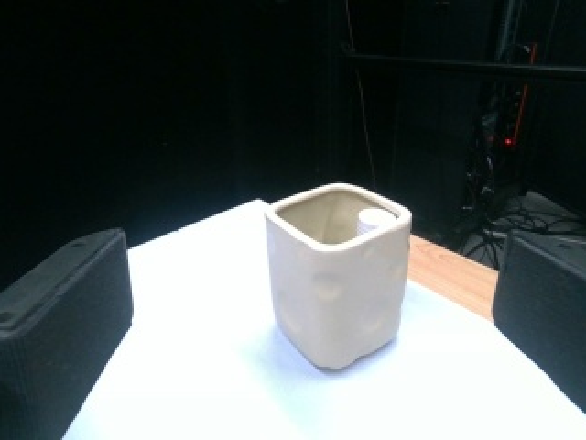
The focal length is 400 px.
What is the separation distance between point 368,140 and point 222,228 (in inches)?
42.66

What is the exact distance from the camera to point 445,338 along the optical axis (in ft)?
1.05

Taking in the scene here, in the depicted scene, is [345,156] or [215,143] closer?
[215,143]

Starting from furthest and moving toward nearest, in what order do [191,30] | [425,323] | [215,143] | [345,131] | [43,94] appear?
[345,131] → [215,143] → [191,30] → [43,94] → [425,323]

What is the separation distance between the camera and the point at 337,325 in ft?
0.87

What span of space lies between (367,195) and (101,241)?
0.24m

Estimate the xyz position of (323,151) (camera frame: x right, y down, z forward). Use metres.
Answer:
(0.107, -0.249, 1.452)

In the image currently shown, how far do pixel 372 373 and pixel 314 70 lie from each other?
4.053 feet

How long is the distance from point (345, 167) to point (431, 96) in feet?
1.23

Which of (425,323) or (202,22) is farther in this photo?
(202,22)

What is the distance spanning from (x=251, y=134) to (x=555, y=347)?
123.2 centimetres

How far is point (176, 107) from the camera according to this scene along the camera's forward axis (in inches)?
41.31

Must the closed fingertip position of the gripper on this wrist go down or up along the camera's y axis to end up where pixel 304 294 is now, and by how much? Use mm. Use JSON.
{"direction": "down", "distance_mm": 42}

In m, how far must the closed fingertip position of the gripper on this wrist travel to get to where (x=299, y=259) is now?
0.14

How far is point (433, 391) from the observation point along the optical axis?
0.28 metres

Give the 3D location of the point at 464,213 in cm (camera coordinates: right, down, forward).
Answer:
(68.0, -2.6, 163.4)

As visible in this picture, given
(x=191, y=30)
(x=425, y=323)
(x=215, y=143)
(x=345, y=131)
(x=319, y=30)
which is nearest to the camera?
(x=425, y=323)

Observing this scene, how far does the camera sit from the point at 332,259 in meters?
0.24

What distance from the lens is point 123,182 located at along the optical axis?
1.01 meters

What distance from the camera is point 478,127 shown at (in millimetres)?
1636

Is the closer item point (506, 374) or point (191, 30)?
point (506, 374)

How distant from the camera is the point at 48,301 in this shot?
0.06 m

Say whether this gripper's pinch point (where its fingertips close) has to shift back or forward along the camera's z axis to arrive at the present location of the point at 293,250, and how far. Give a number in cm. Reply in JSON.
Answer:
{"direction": "forward", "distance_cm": 14.1}

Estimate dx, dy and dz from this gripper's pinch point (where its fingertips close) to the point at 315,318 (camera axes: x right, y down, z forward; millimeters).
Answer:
(13, 58, 152)

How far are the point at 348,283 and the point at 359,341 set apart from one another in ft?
0.19

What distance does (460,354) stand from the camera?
30.6 cm

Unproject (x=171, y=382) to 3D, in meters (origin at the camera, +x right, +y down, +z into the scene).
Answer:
(-0.090, 0.119, 0.287)
